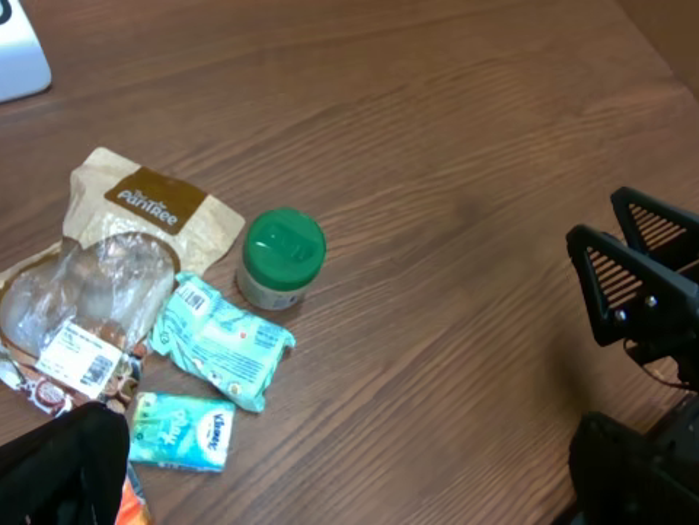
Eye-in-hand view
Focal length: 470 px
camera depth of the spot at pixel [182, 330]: 15.3 inches
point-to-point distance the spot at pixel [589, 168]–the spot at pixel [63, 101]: 25.1 inches
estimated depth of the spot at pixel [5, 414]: 14.0 inches
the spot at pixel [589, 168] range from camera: 25.4 inches
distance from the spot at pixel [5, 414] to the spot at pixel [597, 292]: 17.5 inches
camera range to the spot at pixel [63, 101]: 18.2 inches
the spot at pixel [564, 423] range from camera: 19.3 inches
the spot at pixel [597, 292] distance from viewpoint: 12.6 inches
